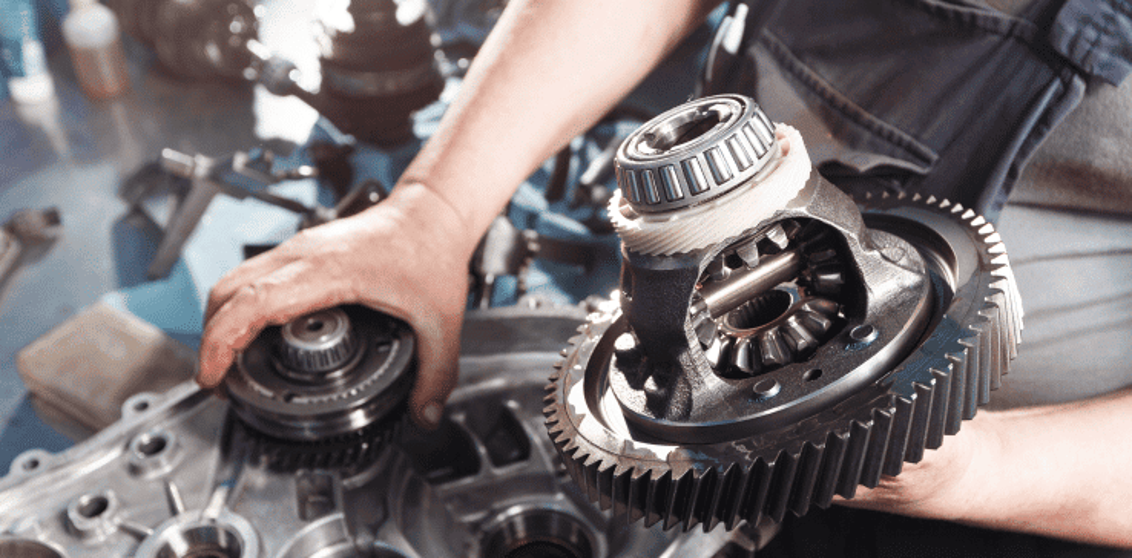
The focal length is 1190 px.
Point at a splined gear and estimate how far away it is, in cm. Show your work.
Location: (830, 431)
Edge pixels: (586, 491), (1019, 302)
Size in pixels = sqrt((1019 - 586)^2 + (491 - 302)^2) = 472 px
Real size: about 18.9 cm
Depth = focal length * real size / size in pixels = 1190 * 18.9 / 472 = 47.7 cm
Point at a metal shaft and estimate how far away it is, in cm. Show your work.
Location: (747, 284)
Edge pixels: (694, 310), (801, 256)
Size in pixels = sqrt((801 - 694)^2 + (310 - 256)^2) = 120 px
Real size: about 5.0 cm
Depth = focal length * real size / size in pixels = 1190 * 5.0 / 120 = 49.6 cm
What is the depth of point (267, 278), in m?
0.649
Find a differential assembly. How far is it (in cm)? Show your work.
Location: (770, 330)
Edge pixels: (549, 403), (1000, 252)
Size in pixels = sqrt((1000 - 549)^2 + (403 - 252)^2) = 476 px
Real size: about 19.3 cm
Depth = focal length * real size / size in pixels = 1190 * 19.3 / 476 = 48.2 cm
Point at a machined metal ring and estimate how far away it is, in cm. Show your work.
Location: (324, 387)
Edge pixels: (232, 403), (414, 350)
Size in pixels = sqrt((414 - 232)^2 + (403 - 350)^2) = 190 px
Real size: about 10.4 cm
Depth = focal length * real size / size in pixels = 1190 * 10.4 / 190 = 65.1 cm
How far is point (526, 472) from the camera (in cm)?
66.8
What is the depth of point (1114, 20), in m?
0.588
